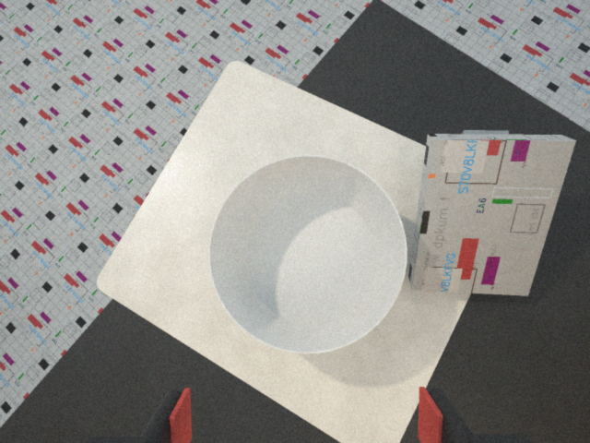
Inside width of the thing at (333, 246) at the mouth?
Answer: 22 cm.
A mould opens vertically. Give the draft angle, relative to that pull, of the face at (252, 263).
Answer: 90 degrees.
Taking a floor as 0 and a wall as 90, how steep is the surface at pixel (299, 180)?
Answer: 74 degrees.
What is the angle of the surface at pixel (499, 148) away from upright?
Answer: 54 degrees.
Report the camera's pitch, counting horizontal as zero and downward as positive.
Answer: 78 degrees.
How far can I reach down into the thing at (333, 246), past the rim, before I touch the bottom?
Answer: 10 cm.
